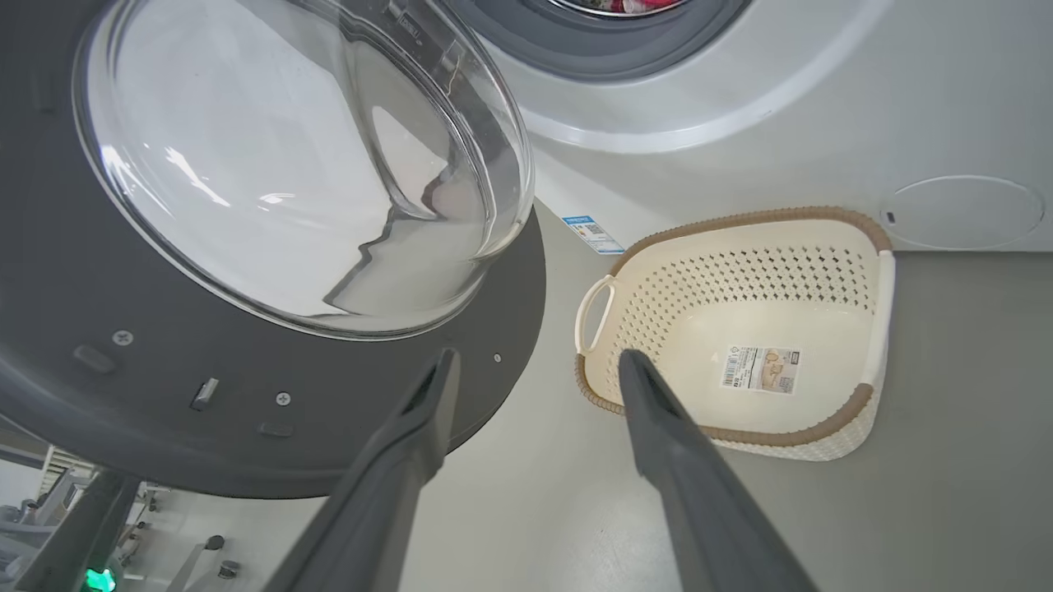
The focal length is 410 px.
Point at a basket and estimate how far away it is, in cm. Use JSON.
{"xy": [751, 297], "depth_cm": 49.6}
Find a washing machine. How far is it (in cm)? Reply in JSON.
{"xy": [714, 108], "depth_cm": 36.3}
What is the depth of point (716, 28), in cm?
29.7
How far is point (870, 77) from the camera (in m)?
0.262
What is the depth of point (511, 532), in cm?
59.5
